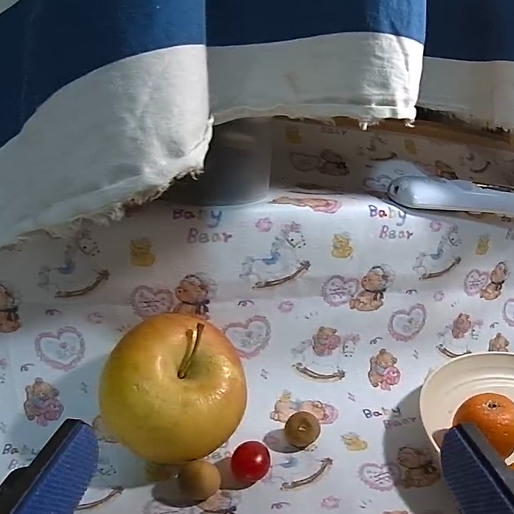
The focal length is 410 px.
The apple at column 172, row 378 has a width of 81mm.
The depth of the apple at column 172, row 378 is 219mm.
